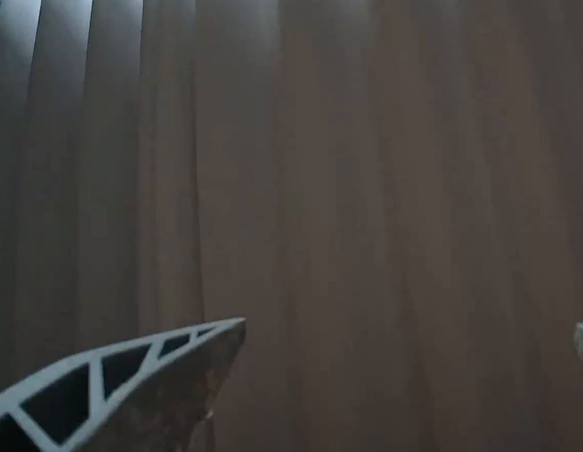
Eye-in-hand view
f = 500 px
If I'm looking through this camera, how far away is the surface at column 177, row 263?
About 118.3 centimeters

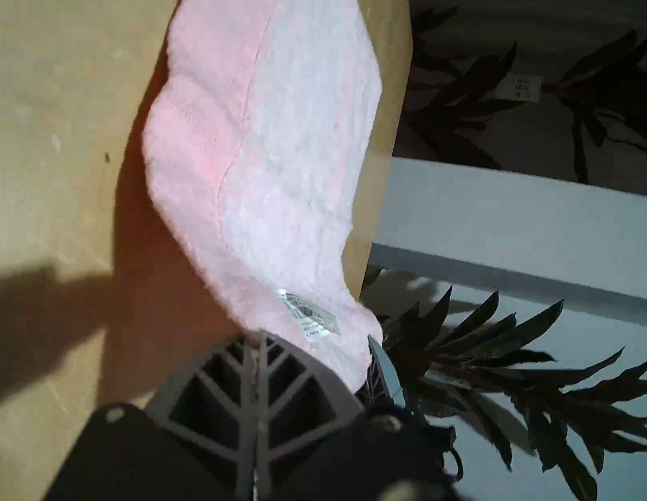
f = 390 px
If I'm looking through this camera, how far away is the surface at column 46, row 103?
About 9.1 centimeters

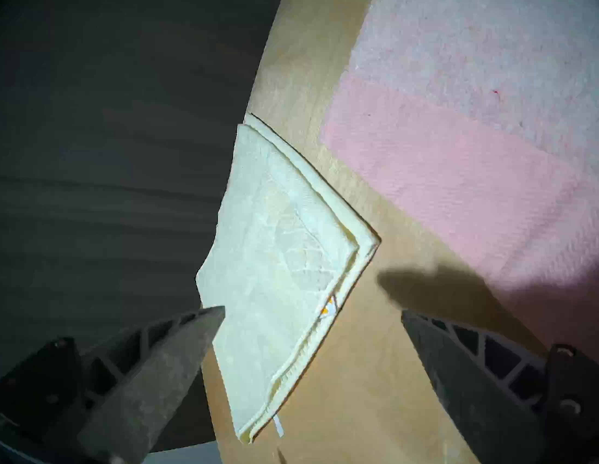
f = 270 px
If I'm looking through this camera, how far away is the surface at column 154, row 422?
About 6.6 centimeters

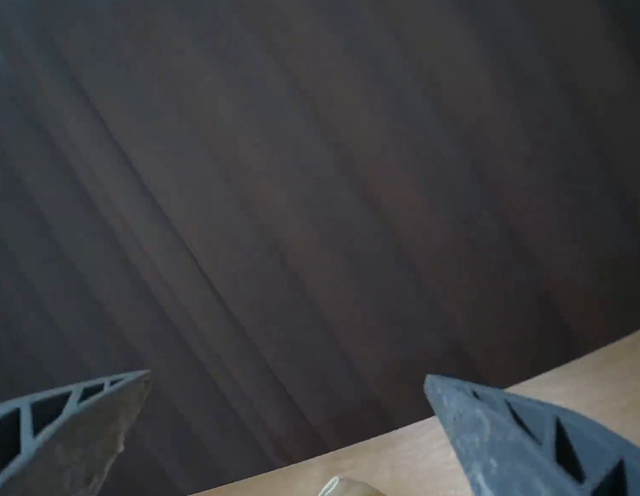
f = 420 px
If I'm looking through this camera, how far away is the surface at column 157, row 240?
About 102.8 centimeters

